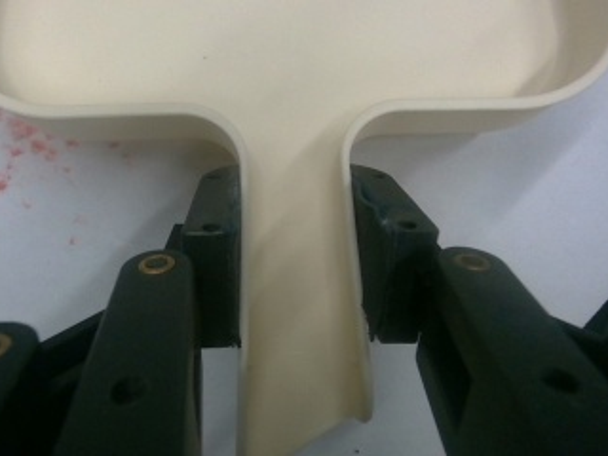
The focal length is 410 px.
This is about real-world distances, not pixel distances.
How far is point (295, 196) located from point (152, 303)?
5.6 centimetres

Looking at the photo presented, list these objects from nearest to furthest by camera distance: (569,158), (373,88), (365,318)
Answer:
(365,318)
(373,88)
(569,158)

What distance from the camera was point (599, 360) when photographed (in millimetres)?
66

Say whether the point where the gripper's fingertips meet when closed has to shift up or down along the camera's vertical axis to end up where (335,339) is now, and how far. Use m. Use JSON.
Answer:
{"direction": "down", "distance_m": 0.032}

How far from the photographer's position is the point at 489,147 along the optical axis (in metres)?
0.14

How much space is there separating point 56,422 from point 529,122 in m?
0.15

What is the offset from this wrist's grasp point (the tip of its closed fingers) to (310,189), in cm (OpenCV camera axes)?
(0.5, -0.6, 0.0)

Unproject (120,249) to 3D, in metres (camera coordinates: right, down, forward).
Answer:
(-0.056, 0.007, 0.122)

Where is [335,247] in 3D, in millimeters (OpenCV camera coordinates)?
(8, 5, 105)

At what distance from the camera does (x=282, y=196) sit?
107 mm

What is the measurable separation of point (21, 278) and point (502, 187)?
0.15 m

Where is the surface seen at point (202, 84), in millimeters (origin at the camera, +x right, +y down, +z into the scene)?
(-28, -40, 112)

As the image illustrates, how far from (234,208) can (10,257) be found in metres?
0.09

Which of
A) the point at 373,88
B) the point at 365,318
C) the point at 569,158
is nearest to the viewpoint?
the point at 365,318

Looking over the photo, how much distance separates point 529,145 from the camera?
13.9 centimetres

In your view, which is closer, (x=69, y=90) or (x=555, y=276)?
(x=69, y=90)

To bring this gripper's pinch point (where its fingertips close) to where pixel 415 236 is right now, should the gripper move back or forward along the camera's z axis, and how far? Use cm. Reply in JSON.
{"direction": "back", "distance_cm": 3.3}

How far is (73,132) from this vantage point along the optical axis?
97 millimetres

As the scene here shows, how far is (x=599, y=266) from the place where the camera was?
13.7cm

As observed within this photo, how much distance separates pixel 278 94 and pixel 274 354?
0.229 ft

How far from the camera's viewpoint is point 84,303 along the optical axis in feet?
0.39

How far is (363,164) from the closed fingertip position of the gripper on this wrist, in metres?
0.03

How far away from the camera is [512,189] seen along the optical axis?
0.14m

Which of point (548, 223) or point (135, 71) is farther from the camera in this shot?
point (548, 223)

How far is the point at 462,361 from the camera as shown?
64 mm

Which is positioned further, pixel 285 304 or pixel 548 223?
pixel 548 223

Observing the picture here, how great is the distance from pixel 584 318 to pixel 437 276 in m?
0.09
